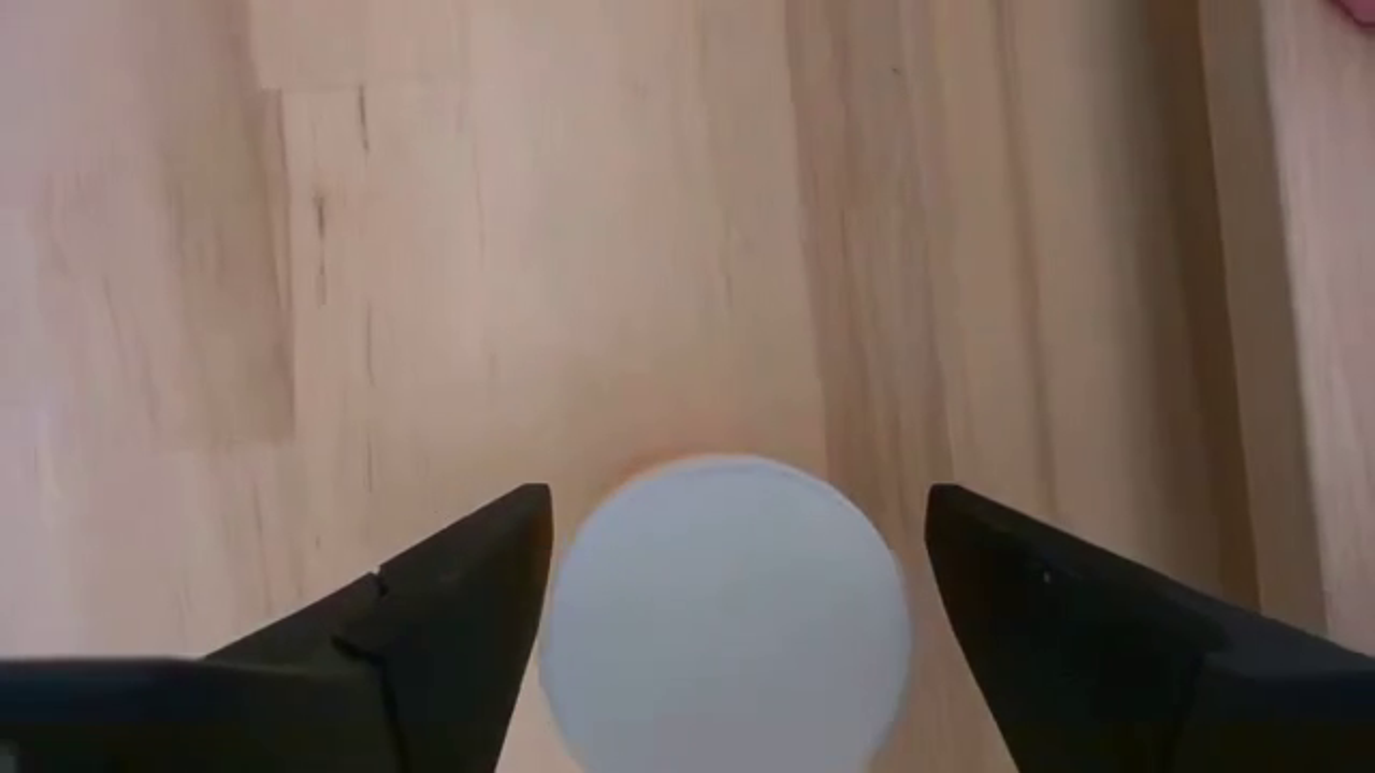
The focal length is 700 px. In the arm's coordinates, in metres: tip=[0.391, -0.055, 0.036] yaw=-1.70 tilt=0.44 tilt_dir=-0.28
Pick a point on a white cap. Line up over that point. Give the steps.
White cap: at (722, 602)
Where the gripper would land: (751, 510)
Gap right in the image: about -0.008 m
Gap up in the image: about -0.008 m
Image right, in the arm's axes = (cos(yaw), sin(yaw)) = (cos(-1.70), sin(-1.70)) = (-0.129, -0.992)
Image up, in the arm's axes = (-sin(yaw), cos(yaw)) = (0.992, -0.129)
Move = gap right * image right + gap up * image up = -0.008 * (-0.129, -0.992) + (-0.008) * (0.992, -0.129) = (-0.007, 0.009) m
Target = tip + move = (0.391, -0.055) + (-0.007, 0.009) = (0.384, -0.046) m
Length of the move = sqrt((-0.007)^2 + 0.009^2) = 0.011 m
Lined up already (within 0.02 m)? 0.011 < 0.02, so yes
